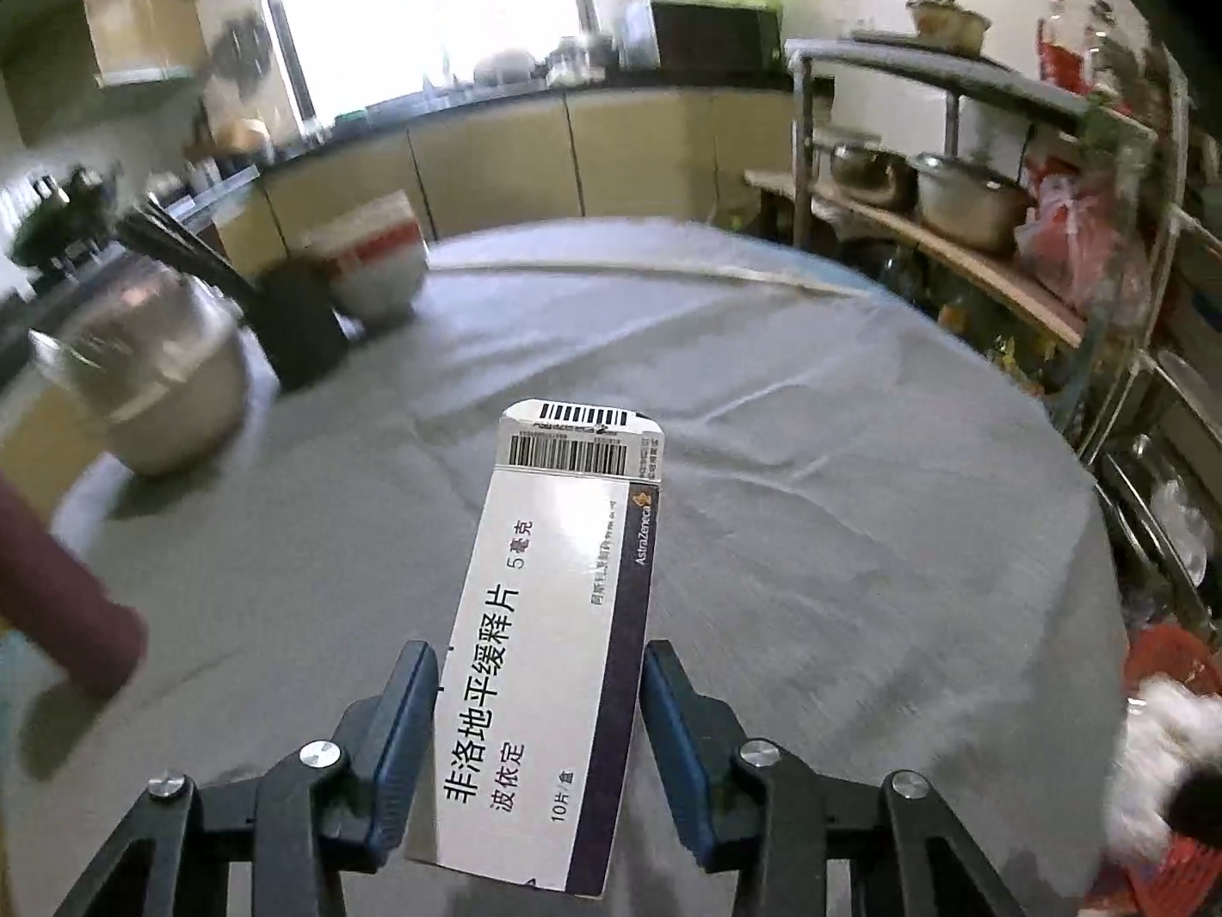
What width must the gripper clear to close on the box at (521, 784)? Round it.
Close to 4 cm.

